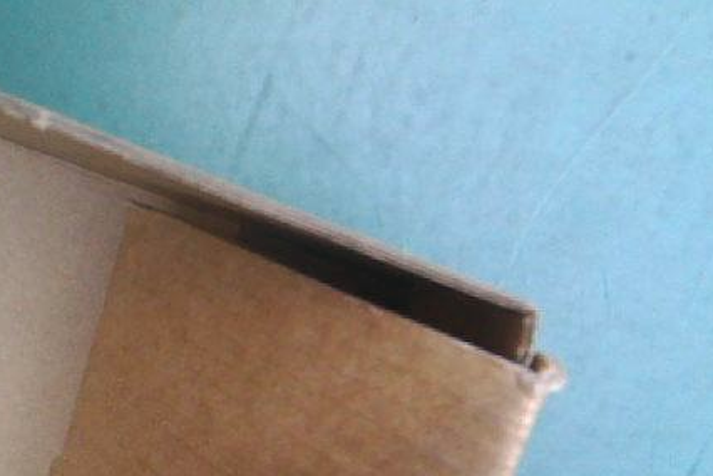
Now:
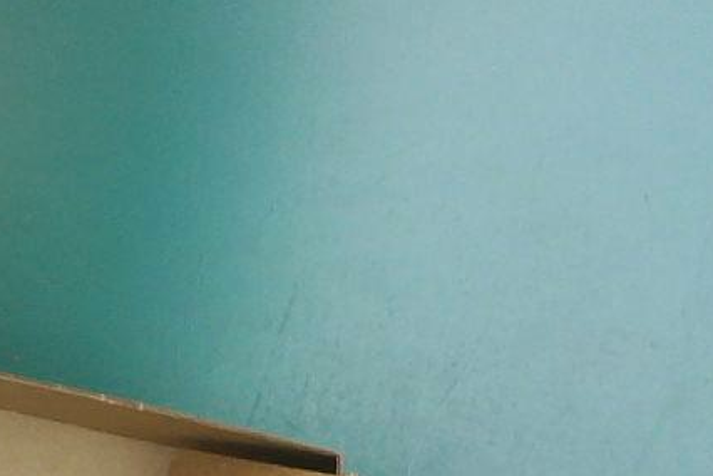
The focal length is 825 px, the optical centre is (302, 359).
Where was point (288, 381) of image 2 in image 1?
[326, 62]
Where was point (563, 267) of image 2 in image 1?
out of view
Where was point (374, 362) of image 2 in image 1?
[484, 41]
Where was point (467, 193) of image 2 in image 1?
out of view
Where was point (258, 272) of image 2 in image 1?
out of view
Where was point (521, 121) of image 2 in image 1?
out of view
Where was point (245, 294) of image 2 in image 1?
out of view
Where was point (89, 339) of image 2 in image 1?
out of view
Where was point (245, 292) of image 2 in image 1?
out of view
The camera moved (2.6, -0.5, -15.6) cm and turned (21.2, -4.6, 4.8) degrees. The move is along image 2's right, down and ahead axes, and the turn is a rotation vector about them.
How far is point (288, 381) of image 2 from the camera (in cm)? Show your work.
In image 1: (326, 62)
Lens distortion: small
With the camera's turn undone = (326, 62) rotated by (-21.2, 4.6, -4.8) degrees = (379, 375)
Parallax in x = 379 − 288 = 91 px
Pixels from centre = 379 − 302 = 77 px
Depth = (focal length × move right − pixels from centre × move ahead) ÷ parallax = (825 × 2.6 − 77 × (-15.6)) ÷ 91 = (2145 − (-1201.2)) ÷ 91 = 3346.2 ÷ 91 = 36.8 cm
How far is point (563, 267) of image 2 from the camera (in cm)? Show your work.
In image 1: out of view, so can't triangulate
Estimated depth ≈ 37.7 cm
